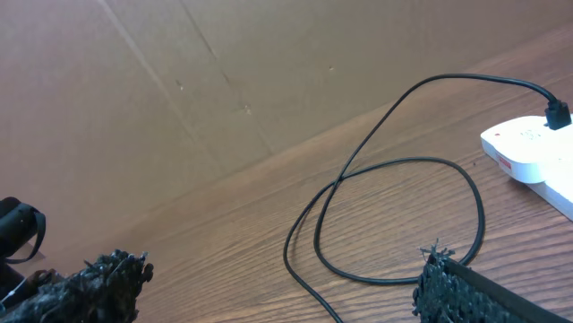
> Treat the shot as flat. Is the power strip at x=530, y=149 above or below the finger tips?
above
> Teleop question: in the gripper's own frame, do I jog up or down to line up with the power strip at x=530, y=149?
down
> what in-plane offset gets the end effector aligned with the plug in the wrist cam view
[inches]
right 8.8 in; up 0.3 in
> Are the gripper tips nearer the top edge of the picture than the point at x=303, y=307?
yes
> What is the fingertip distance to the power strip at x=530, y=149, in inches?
10.6 in
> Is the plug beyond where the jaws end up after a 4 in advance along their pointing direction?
yes
